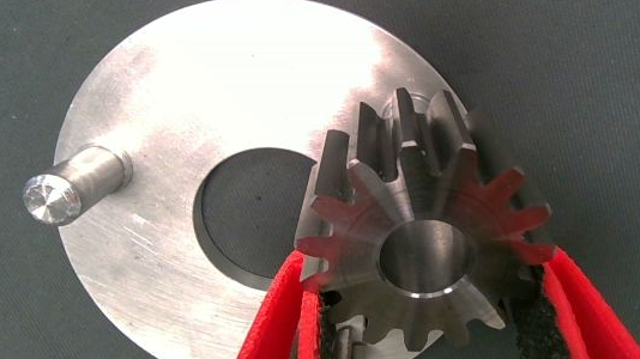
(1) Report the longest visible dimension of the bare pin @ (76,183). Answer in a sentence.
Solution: The longest visible dimension of the bare pin @ (76,183) is 3.0 centimeters.
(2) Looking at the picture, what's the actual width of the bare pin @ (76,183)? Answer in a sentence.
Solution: Edge to edge, the bare pin @ (76,183) spans 1.4 centimeters.
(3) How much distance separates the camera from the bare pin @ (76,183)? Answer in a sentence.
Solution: From the lens, the bare pin @ (76,183) is about 11.8 centimeters away.
